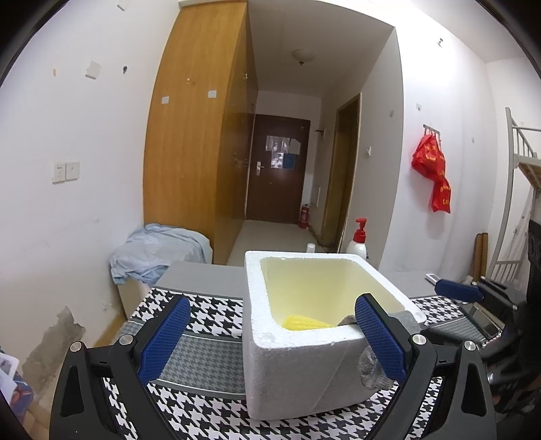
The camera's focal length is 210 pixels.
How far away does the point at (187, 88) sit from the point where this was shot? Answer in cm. 110.4cm
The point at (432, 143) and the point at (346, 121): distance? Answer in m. 1.577m
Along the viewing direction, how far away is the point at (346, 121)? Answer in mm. 2385mm
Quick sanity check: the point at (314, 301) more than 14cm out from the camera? yep
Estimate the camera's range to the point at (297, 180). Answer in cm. 380.2cm
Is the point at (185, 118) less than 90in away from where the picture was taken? yep
